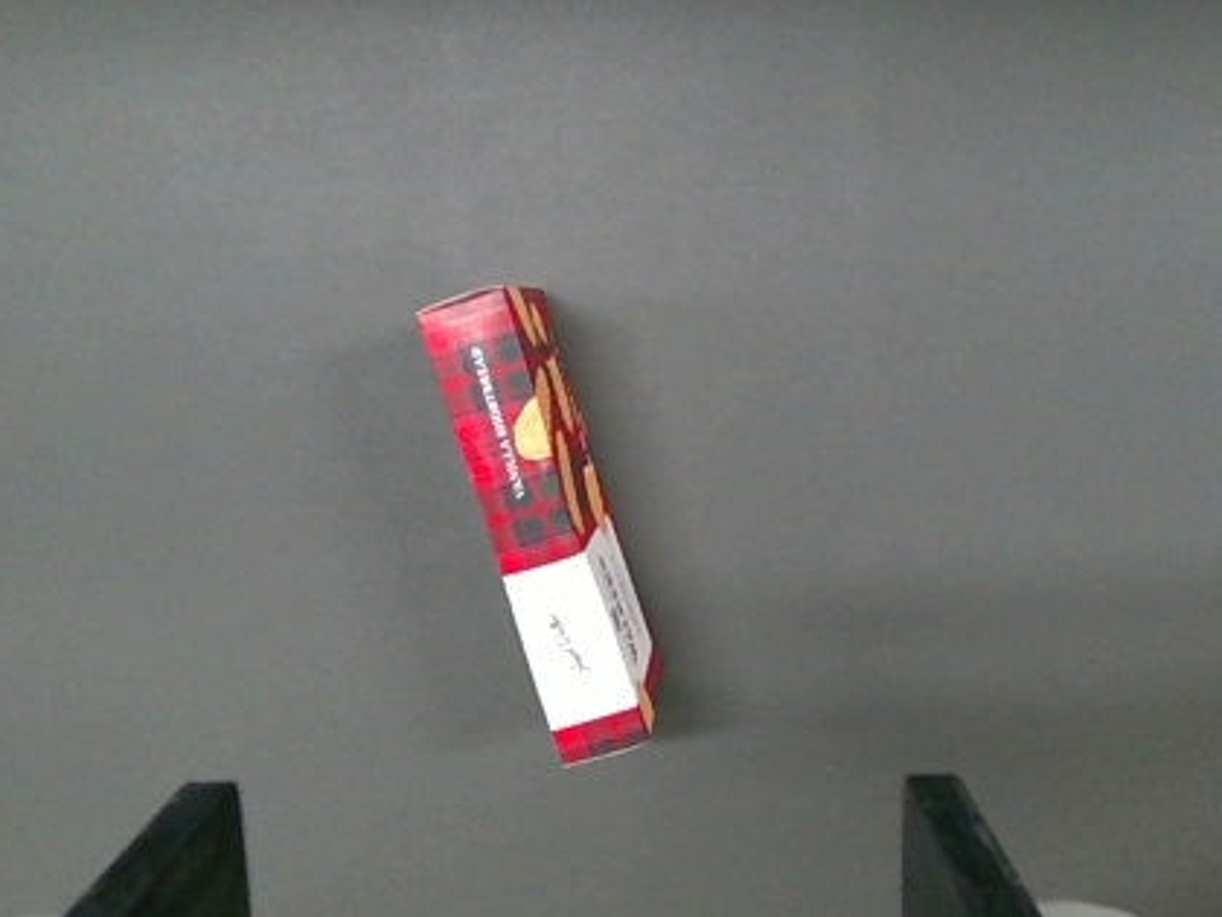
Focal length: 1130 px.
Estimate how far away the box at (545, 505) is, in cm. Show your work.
True size ≈ 21.4 cm
Opposite edges: (477, 293), (624, 750)
Size in pixels = √((624 − 477)² + (750 − 293)²) = 480 px
Distance = focal length × true size ÷ size in pixels = 1130 × 21.4 ÷ 480 = 50.4 cm
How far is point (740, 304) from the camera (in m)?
0.582
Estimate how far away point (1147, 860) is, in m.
0.599
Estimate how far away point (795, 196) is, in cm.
57.5
